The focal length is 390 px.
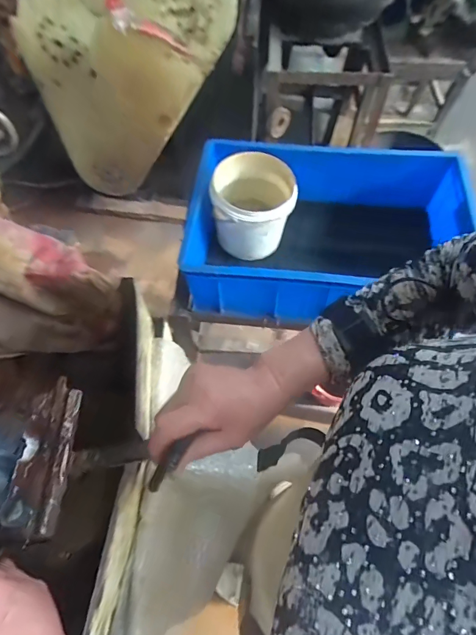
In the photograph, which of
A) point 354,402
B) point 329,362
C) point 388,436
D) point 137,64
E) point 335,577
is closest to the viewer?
point 335,577

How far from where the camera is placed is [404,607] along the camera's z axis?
159mm

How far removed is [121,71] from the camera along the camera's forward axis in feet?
3.618

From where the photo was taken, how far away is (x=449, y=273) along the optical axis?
33.4 cm

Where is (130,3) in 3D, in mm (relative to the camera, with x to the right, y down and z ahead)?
(-285, -828, 1020)

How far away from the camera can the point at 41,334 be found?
22.59 inches

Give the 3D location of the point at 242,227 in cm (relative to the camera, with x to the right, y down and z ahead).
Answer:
(0.9, -17.0, 72.9)

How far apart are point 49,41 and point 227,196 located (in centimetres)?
73.5

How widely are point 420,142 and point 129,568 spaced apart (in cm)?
225.8

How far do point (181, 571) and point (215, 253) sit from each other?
1.866ft

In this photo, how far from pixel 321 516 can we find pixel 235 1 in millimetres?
1284

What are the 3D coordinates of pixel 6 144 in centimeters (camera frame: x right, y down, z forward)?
(-45.6, -34.0, 75.9)

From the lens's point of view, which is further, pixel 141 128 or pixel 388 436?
pixel 141 128

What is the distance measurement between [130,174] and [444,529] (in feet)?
5.095

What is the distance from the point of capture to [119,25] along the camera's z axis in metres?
0.988

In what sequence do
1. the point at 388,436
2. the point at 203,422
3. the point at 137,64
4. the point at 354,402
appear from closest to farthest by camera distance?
the point at 388,436, the point at 354,402, the point at 203,422, the point at 137,64

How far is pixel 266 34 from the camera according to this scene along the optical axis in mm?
1256

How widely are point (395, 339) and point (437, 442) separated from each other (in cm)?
17.3

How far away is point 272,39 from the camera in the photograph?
127.8 cm

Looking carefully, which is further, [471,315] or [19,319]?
[19,319]

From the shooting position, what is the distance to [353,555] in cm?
18.4

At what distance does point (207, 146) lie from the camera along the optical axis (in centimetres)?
81.9
